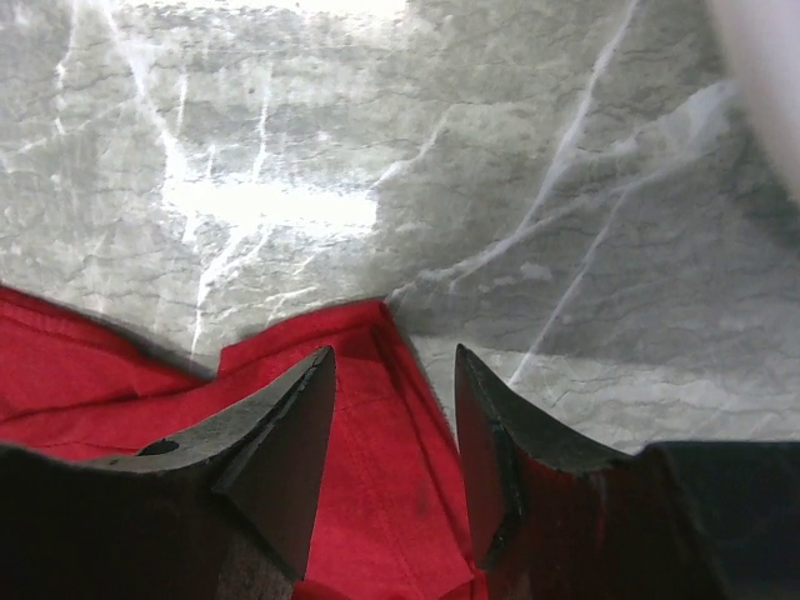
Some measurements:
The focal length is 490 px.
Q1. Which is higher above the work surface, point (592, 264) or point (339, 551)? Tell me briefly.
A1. Point (339, 551) is higher.

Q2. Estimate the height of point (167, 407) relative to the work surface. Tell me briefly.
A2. It's 15 millimetres up.

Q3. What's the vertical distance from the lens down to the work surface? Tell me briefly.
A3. The camera is at 131 millimetres.

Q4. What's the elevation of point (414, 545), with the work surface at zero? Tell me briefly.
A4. It's 18 millimetres up.

